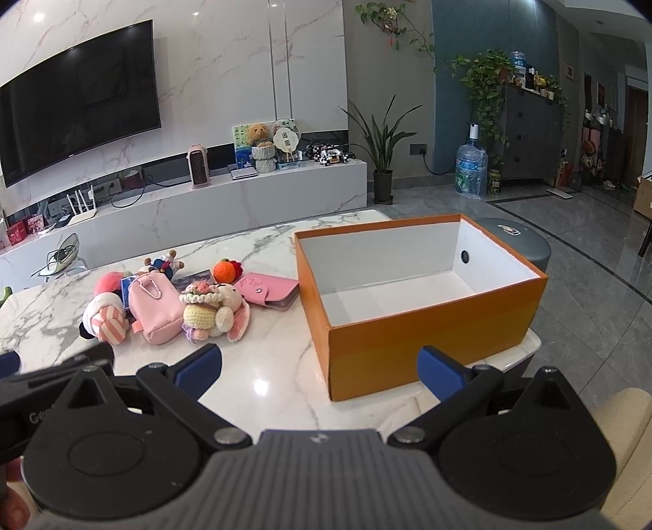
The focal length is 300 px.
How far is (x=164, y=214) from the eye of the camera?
1545 millimetres

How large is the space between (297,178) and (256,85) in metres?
0.664

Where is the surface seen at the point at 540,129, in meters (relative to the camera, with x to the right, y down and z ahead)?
(2.110, -1.396, 2.124)

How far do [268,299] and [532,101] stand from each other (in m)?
2.975

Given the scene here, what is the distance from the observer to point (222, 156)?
69.41 inches

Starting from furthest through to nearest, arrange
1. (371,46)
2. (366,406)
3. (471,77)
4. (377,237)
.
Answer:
(471,77), (371,46), (377,237), (366,406)

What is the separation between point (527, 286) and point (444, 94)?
7.769 ft

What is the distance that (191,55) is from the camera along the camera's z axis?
1347mm

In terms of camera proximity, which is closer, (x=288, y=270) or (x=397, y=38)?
(x=288, y=270)

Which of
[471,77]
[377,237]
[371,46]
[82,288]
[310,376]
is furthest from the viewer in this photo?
[471,77]

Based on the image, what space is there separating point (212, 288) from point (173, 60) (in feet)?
5.692

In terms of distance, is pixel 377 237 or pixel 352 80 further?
pixel 352 80

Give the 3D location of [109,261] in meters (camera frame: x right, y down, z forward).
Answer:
(-1.276, -0.078, 1.533)

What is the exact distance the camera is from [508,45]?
1891 mm

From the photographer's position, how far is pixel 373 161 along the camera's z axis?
1959 millimetres

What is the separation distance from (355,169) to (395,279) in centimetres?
146.2

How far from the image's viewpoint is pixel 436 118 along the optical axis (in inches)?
83.25

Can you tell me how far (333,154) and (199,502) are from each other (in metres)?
1.948

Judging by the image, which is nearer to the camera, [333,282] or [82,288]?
[333,282]

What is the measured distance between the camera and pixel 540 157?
2.286 metres

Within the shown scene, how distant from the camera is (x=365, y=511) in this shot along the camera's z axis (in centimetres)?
3.9

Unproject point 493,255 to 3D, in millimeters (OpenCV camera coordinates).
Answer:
(271, -31, 426)

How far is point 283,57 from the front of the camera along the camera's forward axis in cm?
154.9
